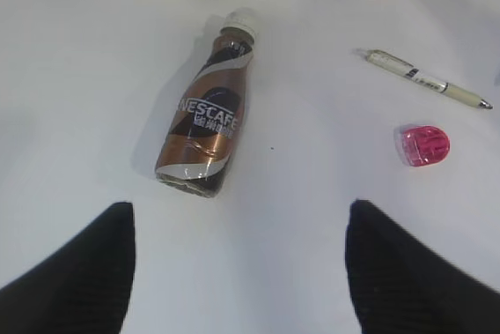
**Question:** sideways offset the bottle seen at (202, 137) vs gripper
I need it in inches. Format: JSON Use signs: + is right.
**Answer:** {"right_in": -1}

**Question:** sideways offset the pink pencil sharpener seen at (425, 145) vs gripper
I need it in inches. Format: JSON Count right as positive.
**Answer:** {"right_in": 7}

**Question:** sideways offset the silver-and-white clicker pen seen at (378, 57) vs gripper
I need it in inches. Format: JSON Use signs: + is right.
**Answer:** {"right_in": 6}

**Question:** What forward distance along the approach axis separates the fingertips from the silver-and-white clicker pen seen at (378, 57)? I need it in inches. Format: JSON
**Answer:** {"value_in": 13}

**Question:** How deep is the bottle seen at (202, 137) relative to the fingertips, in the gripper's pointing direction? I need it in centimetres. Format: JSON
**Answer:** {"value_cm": 22}

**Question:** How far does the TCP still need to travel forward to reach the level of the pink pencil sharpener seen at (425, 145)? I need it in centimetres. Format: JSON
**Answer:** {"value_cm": 28}

